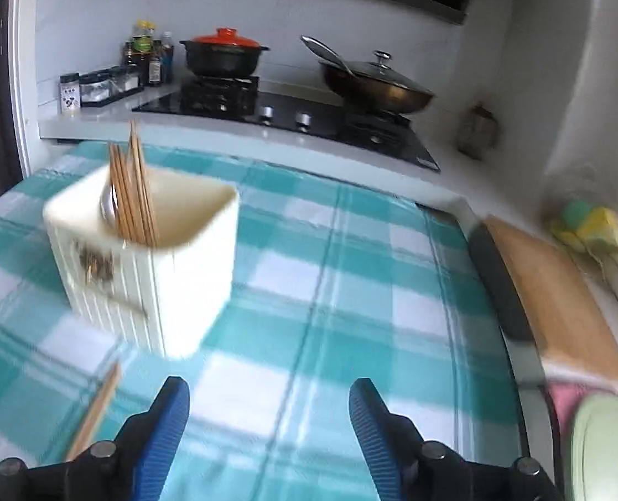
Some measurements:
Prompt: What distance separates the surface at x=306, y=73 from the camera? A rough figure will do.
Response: 107 centimeters

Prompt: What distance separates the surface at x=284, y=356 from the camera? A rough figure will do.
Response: 32 centimeters

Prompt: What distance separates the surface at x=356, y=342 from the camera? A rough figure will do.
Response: 35 centimeters

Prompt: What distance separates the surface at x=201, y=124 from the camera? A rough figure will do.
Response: 68 centimeters

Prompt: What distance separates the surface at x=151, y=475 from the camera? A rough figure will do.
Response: 6 centimeters

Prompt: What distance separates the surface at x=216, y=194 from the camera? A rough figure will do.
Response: 32 centimeters

